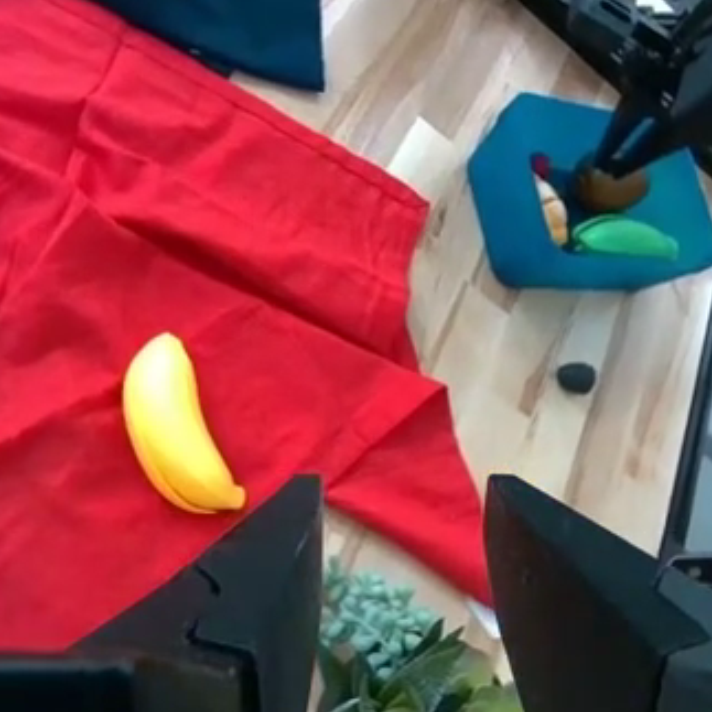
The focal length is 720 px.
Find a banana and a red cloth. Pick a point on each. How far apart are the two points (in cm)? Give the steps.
Banana: at (173, 444), depth ~ 34.8 cm
Red cloth: at (16, 197), depth ~ 36.6 cm
Gap across the image ~ 15.2 cm
Depth gap = 36.6 - 34.8 = 1.8 cm
Straight-line distance = sqrt(gap across the image**2 + depth gap**2) = sqrt(15.2**2 + 1.8**2) = 15.3 cm
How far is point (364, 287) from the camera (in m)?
0.446
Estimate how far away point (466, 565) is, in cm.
42.8
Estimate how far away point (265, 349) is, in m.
0.413
